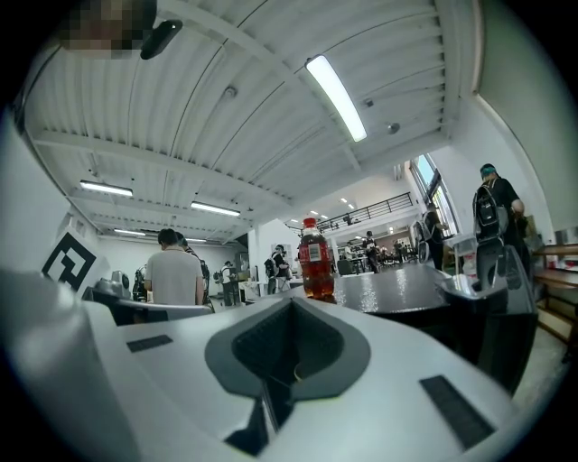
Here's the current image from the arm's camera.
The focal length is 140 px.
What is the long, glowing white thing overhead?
It is a ceiling light.
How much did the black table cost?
I can't tell the table's price from a photo.
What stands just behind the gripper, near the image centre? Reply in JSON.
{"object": "bottle"}
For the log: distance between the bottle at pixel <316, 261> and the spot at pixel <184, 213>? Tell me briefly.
The distance is about 4.07 m.
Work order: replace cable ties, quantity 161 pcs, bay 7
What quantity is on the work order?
161 pcs
